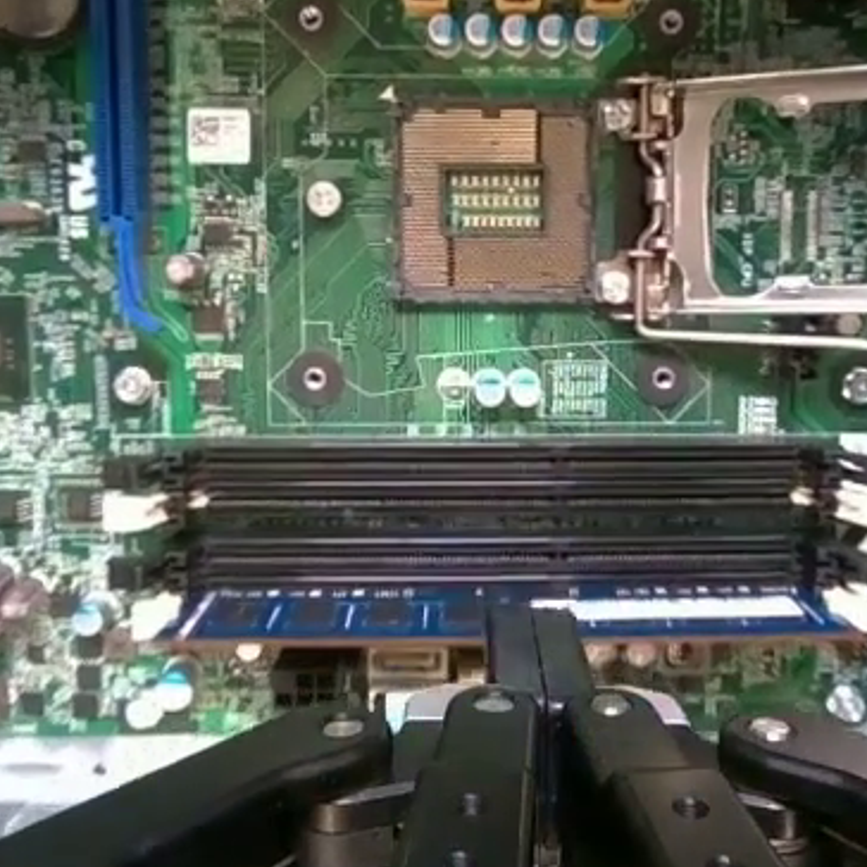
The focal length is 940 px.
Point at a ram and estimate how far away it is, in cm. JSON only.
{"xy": [320, 615], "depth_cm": 19.3}
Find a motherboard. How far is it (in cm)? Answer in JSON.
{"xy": [296, 310], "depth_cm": 20.2}
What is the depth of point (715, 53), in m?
0.198
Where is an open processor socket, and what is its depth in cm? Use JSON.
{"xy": [491, 198], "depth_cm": 19.9}
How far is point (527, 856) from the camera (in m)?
0.083
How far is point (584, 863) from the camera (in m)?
0.106
